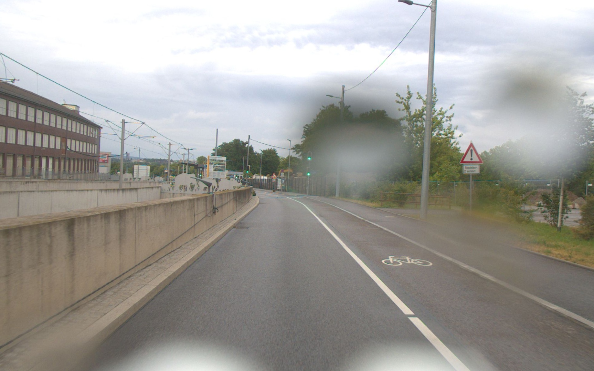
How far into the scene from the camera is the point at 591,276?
345 inches

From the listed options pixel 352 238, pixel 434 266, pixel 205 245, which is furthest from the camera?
pixel 352 238

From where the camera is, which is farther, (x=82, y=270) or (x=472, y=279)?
(x=472, y=279)

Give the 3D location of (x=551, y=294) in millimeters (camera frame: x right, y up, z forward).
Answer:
(3478, -1425, 7126)

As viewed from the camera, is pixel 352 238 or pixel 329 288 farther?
pixel 352 238

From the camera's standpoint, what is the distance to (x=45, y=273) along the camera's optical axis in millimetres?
4825

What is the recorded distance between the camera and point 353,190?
52911 millimetres

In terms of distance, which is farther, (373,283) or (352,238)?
(352,238)

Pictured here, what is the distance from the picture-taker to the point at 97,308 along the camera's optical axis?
5671 millimetres

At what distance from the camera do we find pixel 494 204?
20028 millimetres

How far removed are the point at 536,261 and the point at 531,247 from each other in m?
2.03

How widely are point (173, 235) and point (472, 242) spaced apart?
7839mm

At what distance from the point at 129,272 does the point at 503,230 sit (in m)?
12.8

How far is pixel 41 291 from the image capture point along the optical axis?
185 inches

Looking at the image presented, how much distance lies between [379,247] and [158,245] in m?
5.58

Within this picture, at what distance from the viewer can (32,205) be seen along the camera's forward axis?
24.1 meters

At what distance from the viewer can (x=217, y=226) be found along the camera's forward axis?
53.5 feet

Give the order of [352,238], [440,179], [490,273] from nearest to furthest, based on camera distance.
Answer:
[490,273] → [352,238] → [440,179]

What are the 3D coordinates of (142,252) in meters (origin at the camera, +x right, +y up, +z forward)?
(-2.39, -0.98, 8.06)

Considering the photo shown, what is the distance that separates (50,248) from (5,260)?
2.65ft

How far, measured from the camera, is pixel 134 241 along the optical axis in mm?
7603

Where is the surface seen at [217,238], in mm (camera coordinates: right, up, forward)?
(-2015, -1285, 13194)

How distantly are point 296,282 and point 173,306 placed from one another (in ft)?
7.23
